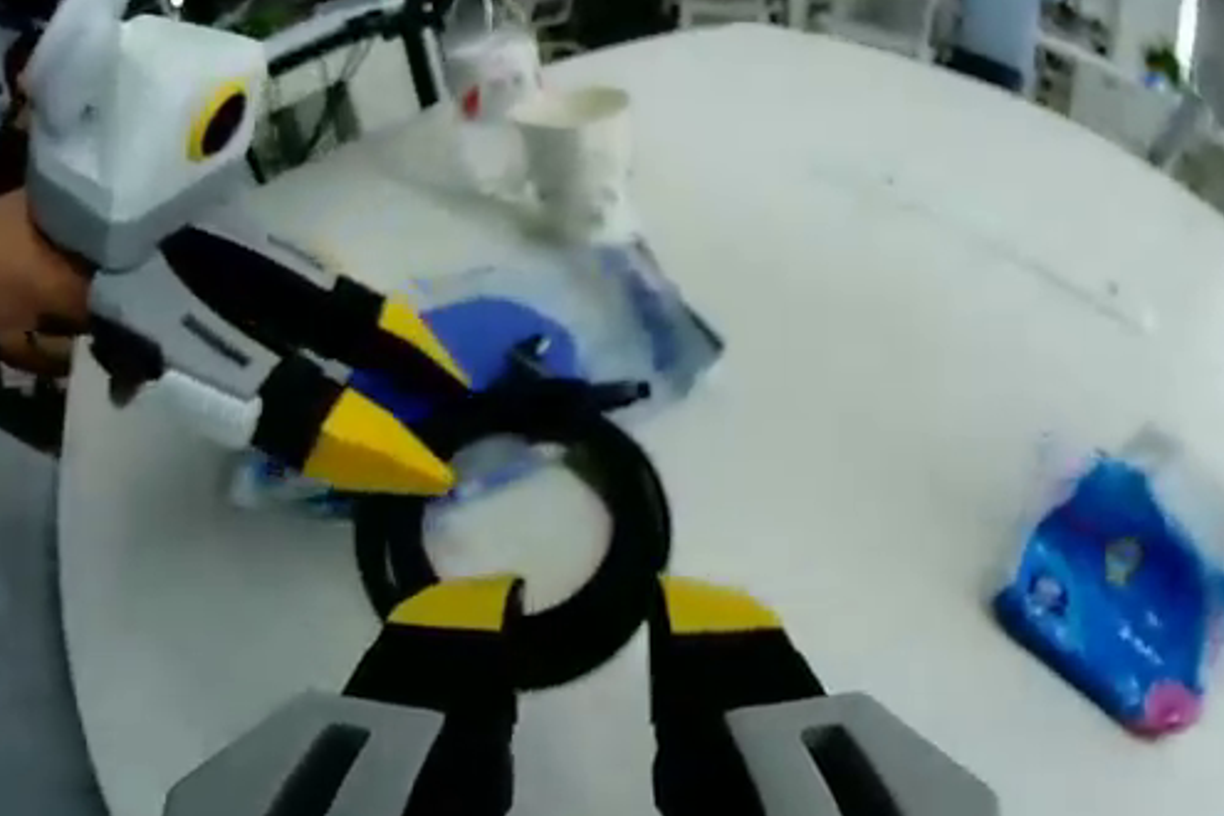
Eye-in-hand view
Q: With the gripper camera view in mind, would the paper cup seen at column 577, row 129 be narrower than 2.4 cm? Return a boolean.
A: false
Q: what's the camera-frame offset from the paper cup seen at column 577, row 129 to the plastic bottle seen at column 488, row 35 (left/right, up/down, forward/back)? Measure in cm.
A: left 5.5 cm / up 8.6 cm / forward 3.8 cm
